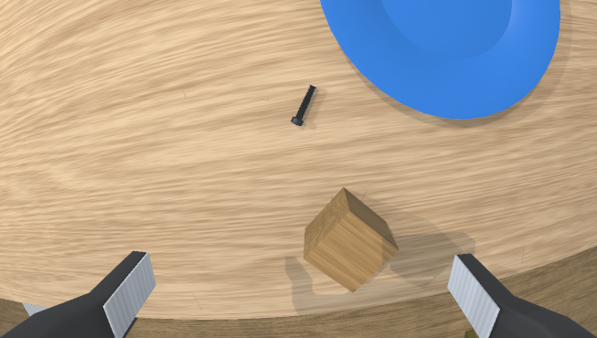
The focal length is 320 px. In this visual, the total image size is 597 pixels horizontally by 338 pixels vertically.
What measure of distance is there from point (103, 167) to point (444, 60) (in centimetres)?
26.0

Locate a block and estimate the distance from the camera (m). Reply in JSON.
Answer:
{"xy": [348, 241], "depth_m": 0.184}

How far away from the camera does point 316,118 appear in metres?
0.21

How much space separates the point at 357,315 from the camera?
1.38 m

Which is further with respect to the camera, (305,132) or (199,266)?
(199,266)

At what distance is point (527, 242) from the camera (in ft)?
0.74

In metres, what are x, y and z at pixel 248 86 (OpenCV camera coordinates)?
(-0.032, -0.053, 0.202)

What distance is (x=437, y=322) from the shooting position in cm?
138.0

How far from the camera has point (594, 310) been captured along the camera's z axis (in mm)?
1381

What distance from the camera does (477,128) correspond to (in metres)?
0.20

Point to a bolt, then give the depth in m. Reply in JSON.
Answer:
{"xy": [303, 107], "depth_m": 0.199}

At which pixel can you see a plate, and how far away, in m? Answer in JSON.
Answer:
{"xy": [443, 22], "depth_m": 0.180}

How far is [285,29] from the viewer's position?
19.1 centimetres

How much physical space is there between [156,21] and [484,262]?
1.025ft

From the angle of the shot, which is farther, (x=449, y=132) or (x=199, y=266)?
(x=199, y=266)

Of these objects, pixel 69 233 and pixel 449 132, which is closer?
pixel 449 132

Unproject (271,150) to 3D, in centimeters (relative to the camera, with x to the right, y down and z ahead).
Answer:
(-1.8, -1.2, 21.3)

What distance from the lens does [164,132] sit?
213 mm

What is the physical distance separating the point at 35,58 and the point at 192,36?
154 mm

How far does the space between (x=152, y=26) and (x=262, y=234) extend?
0.17 metres
